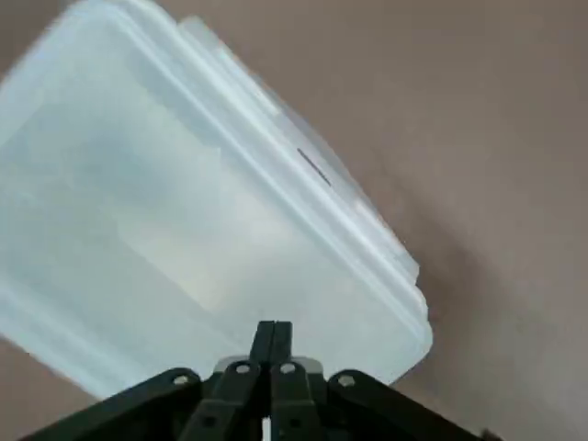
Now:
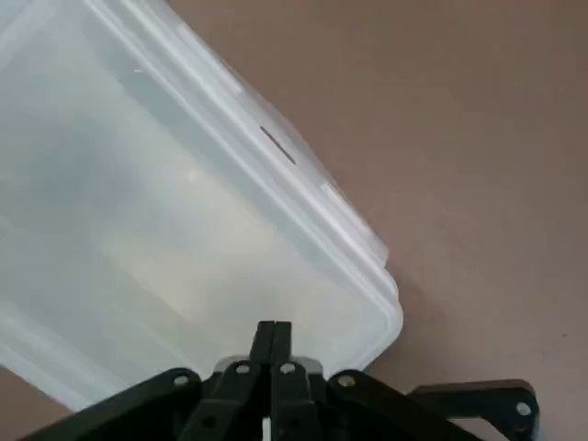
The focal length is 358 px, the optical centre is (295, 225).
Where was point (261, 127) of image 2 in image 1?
[298, 149]
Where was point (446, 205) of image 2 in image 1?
[466, 206]
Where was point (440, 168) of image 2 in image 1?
[461, 170]
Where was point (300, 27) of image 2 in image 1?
[327, 28]
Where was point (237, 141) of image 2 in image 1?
[273, 162]
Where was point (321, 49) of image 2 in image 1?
[347, 51]
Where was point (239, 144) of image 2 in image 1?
[274, 165]
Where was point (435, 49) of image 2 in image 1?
[463, 50]
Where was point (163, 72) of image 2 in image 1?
[203, 96]
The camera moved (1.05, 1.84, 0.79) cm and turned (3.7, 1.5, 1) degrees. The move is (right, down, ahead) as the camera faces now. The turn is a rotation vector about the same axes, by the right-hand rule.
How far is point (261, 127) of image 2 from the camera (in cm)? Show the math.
In image 1: (298, 149)
Lens distortion: small
Corrected for the turn = (298, 149) rotated by (-3.7, -1.5, -1) degrees = (288, 173)
Parallax in y = 173 - 127 = 46 px
Pixels from centre = 173 - 225 = -52 px
Depth = (focal length * move down - pixels from centre * move ahead) / parallax = (358 * 1.84 - (-52) * 0.79) / 46 = (658.72 - (-41.08)) / 46 = 699.8 / 46 = 15.2 cm
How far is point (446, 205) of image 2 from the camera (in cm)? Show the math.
In image 1: (466, 206)
Lens distortion: small
Corrected for the turn = (466, 206) rotated by (-3.7, -1.5, -1) degrees = (454, 226)
Parallax in y = 226 - 205 = 21 px
Pixels from centre = 226 - 225 = 1 px
Depth = (focal length * move down - pixels from centre * move ahead) / parallax = (358 * 1.84 - 1 * 0.79) / 21 = (658.72 - 0.79) / 21 = 657.93 / 21 = 31.3 cm
